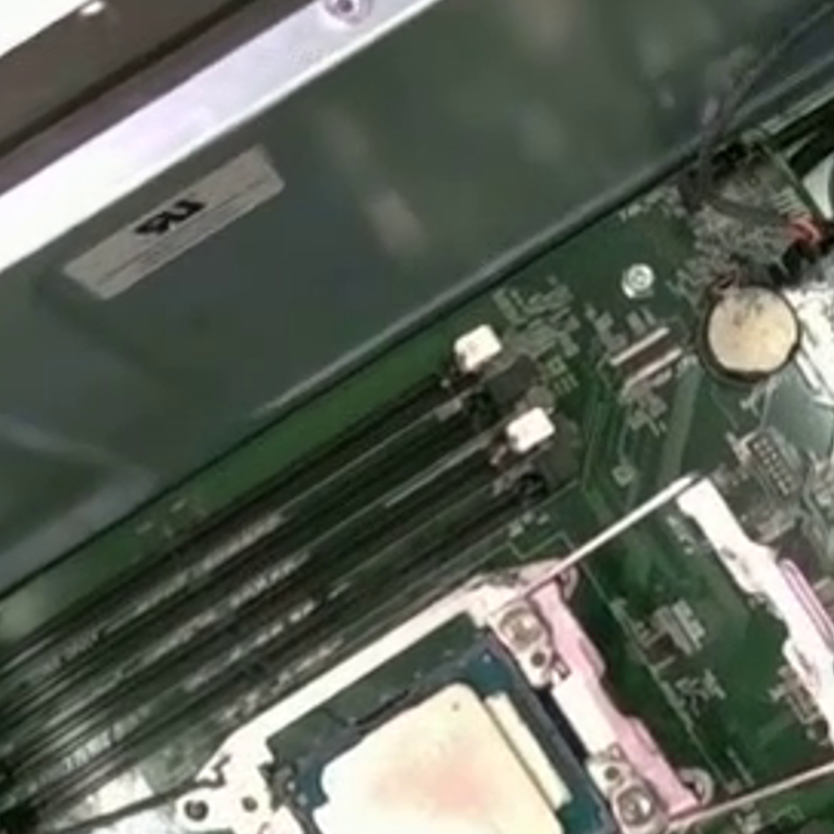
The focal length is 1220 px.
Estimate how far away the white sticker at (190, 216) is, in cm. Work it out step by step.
Physical span ~ 3.0 cm
Opposite edges: (80, 286), (272, 165)
Span in the image = sqrt((272 - 80)**2 + (286 - 165)**2) = 227 px
Depth = focal length * physical span / span in the image = 1220 * 3.0 / 227 = 16.1 cm
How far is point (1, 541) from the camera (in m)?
0.243
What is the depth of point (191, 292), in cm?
18.5
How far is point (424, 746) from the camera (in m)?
0.263
